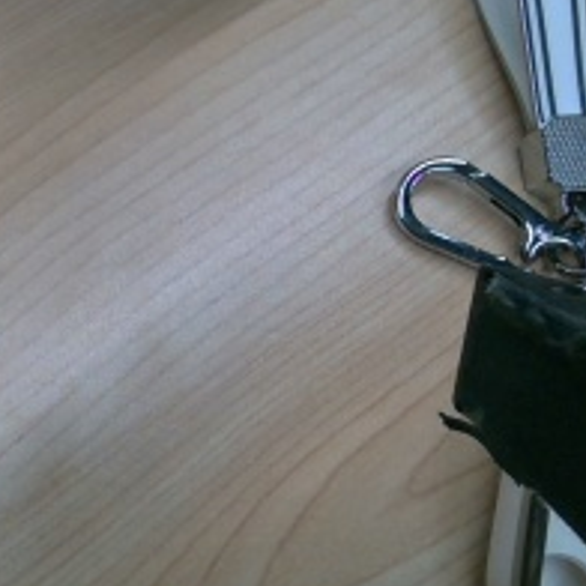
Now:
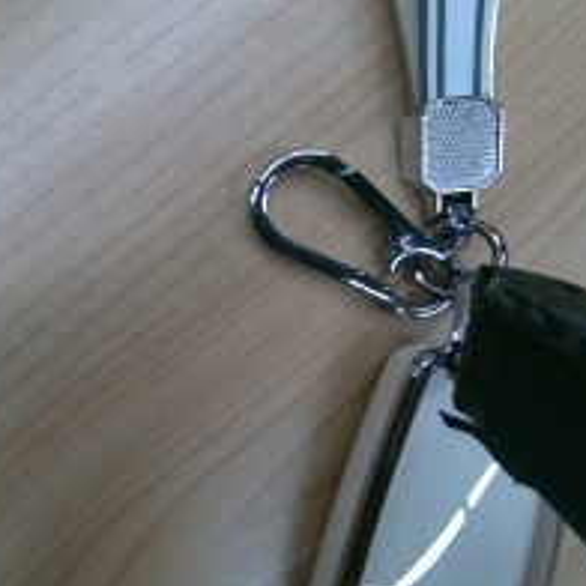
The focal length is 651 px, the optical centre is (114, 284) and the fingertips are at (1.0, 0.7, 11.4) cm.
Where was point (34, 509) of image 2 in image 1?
[203, 465]
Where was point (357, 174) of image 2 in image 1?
[489, 177]
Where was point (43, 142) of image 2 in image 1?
[217, 156]
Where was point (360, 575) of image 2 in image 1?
[543, 538]
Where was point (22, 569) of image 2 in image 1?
[190, 525]
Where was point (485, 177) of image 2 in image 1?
out of view
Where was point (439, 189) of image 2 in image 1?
[565, 187]
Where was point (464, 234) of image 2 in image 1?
out of view
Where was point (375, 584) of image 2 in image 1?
[561, 549]
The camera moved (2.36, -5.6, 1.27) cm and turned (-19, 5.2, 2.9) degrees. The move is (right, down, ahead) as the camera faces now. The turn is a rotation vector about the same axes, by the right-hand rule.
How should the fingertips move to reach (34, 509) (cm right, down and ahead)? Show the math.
In image 1: (203, 465)
Lens distortion: small
Without the rotation = (203, 465) rotated by (19, -5.2, -2.9) degrees = (144, 241)
Parallax in y = 241 − 509 = -268 px
Pixels from centre = 241 − 284 = -43 px
Depth = (focal length × move down − pixels from centre × move ahead) / parallax = (651 × (-5.6) − (-43) × 1.27) / (-268) = (-3645.6 − (-54.61)) / (-268) = -3590.99 / (-268) = 13.4 cm
Right of the camera = (x − centre x) × depth / focal length = (34 − 114) × 13.4 / 651 = -1.6 cm
Down from the camera = (y − centre y) × depth / focal length = (509 − 284) × 13.4 / 651 = 4.6 cm
From the fingertips = (right, down, depth) − fingertips = (-1.6, 4.6, 13.4) − (1.0, 0.7, 11.4) = (-2.6, 3.9, 2.0) cm
Would closing now pinch that exact spot? no
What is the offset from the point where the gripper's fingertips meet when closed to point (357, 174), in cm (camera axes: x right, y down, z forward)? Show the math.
In image 1: (489, 177)
Lens distortion: small
Without the rotation = (489, 177) rotated by (19, -5.2, -2.9) degrees = (442, -75)
Parallax in y = -75 − 174 = -249 px
Pixels from centre = -75 − 284 = -359 px
Depth = (focal length × move down − pixels from centre × move ahead) / parallax = (651 × (-5.6) − (-359) × 1.27) / (-249) = (-3645.6 − (-455.93)) / (-249) = -3189.67 / (-249) = 12.8 cm
Right of the camera = (x − centre x) × depth / focal length = (357 − 114) × 12.8 / 651 = 4.8 cm
Down from the camera = (y − centre y) × depth / focal length = (174 − 284) × 12.8 / 651 = -2.2 cm
From the fingertips = (right, down, depth) − fingertips = (4.8, -2.2, 12.8) − (1.0, 0.7, 11.4) = (3.8, -2.9, 1.4) cm
Would closing now pinch that exact spot? no
